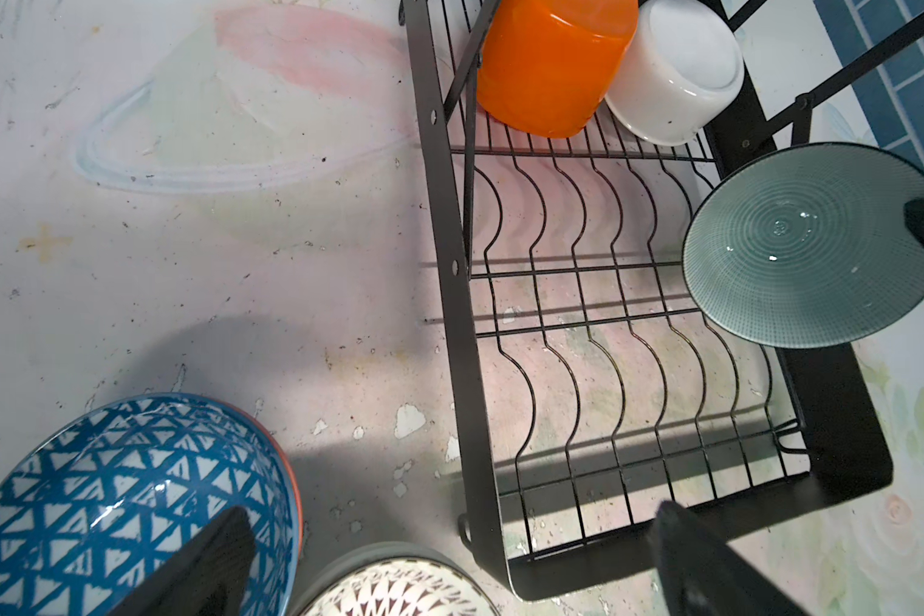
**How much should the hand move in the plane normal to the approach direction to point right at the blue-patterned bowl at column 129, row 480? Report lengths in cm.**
15.0 cm to the left, then 7.7 cm down

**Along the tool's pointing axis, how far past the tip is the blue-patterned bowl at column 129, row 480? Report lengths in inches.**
2.7 in

